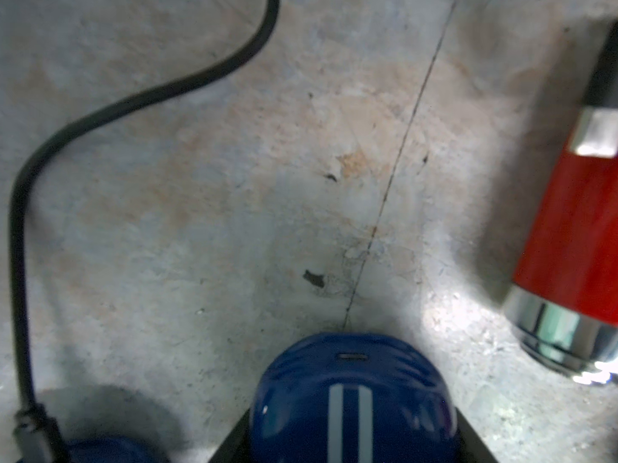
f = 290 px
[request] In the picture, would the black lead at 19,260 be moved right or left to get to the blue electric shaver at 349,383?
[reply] Right.
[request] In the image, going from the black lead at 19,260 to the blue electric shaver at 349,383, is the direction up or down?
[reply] Down.
